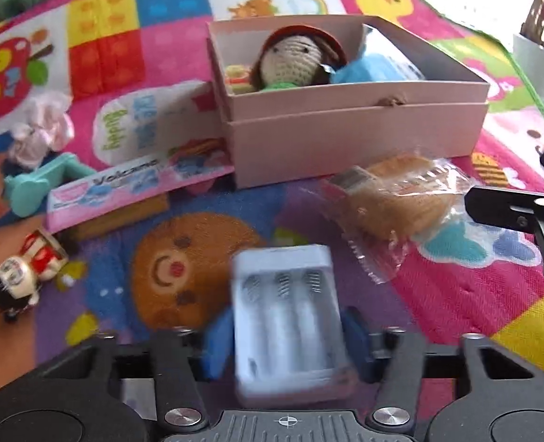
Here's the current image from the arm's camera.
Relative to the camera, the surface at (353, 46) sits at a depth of 37 cm.
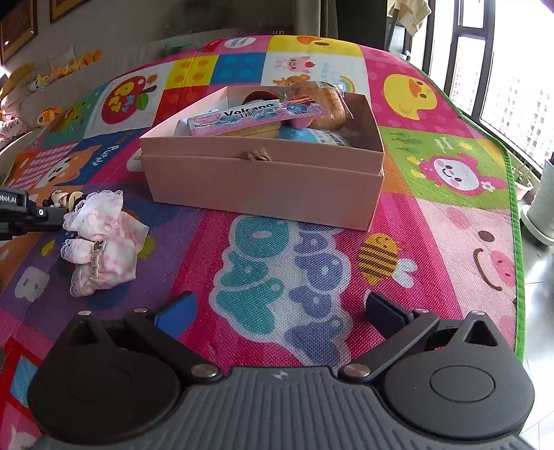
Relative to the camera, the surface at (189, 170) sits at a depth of 19 cm.
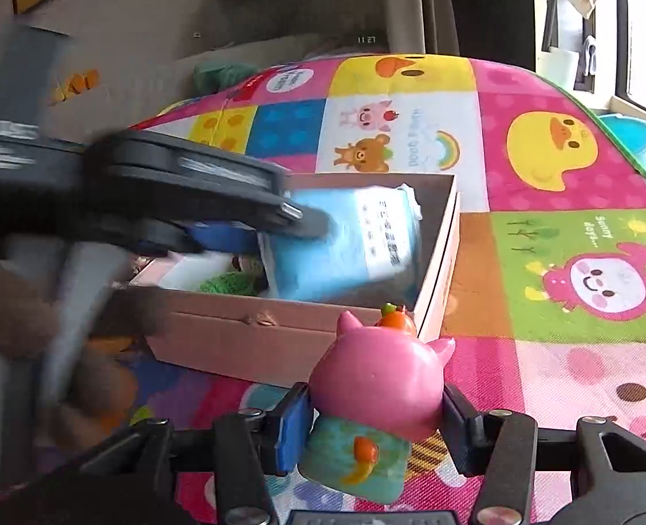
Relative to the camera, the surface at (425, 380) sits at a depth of 12 cm.
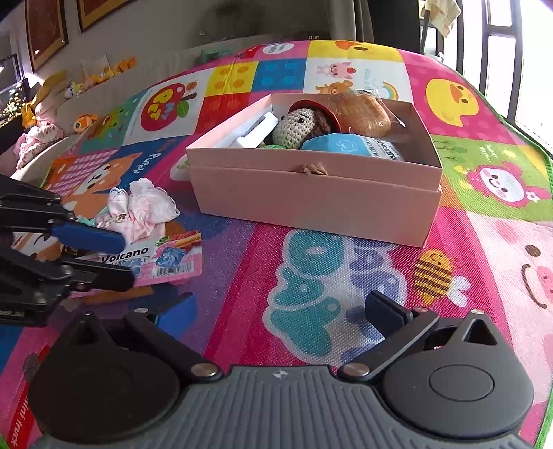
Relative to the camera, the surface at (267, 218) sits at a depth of 21 cm.
